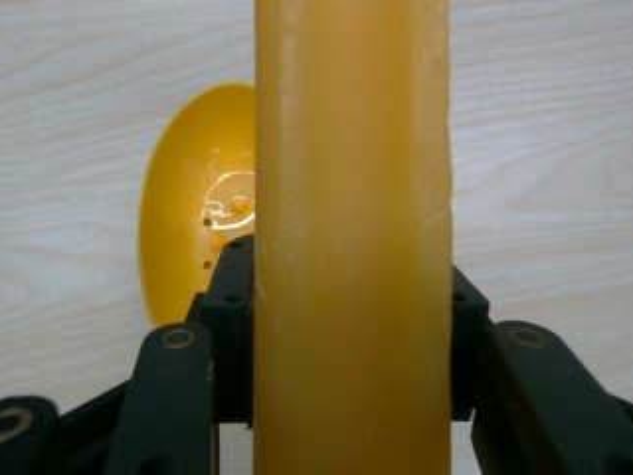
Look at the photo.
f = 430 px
Question: Where in the image do you see the tall translucent amber slab, and how far from the camera (in millimetres)?
Answer: x=353, y=238, 66mm

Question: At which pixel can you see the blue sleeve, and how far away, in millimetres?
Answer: not found

